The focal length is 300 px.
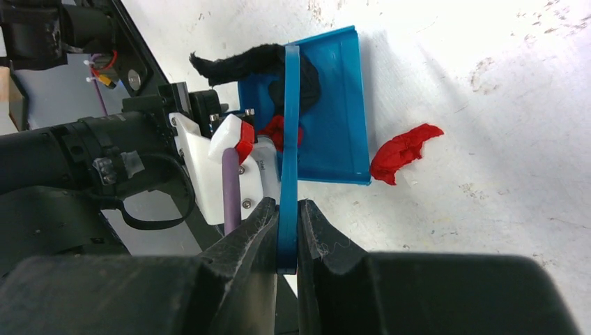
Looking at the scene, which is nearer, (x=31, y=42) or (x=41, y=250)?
(x=41, y=250)

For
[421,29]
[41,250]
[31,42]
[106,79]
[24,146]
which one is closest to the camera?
[41,250]

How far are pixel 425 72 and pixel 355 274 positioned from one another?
0.24 meters

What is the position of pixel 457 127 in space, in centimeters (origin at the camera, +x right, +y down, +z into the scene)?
(13.0, -3.1, 23.8)

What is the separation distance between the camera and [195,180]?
167 mm

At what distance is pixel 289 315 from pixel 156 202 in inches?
11.70

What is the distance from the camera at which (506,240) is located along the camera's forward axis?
0.24m

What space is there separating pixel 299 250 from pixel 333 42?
19.6cm

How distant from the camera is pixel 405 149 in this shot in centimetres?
25.5

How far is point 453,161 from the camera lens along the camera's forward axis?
24.6 cm

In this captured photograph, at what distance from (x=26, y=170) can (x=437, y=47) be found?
27.6 cm

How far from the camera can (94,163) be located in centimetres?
17.4

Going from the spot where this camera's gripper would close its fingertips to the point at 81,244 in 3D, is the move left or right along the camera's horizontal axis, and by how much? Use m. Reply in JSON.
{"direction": "left", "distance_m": 0.088}

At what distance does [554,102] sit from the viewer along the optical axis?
0.20m

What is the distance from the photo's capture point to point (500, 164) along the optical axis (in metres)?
0.23

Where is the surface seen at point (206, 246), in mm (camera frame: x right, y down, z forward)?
(-138, 125, 480)

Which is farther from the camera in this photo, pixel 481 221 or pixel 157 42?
pixel 157 42

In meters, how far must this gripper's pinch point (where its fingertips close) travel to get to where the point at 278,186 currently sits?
0.02

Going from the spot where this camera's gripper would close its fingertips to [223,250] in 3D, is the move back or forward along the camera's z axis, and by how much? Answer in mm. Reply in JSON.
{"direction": "back", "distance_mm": 69}

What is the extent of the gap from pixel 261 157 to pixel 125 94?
0.42 metres

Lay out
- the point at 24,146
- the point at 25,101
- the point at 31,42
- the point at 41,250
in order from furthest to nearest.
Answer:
the point at 25,101
the point at 31,42
the point at 24,146
the point at 41,250

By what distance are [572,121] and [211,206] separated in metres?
0.24

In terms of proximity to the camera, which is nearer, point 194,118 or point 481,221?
point 194,118

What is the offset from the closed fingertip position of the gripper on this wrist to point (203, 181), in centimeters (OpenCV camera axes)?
(-4.5, -1.0, 1.0)

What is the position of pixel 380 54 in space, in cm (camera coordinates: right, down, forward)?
(7.4, -9.5, 25.4)

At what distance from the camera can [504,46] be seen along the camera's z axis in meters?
0.21

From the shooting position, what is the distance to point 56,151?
0.17m
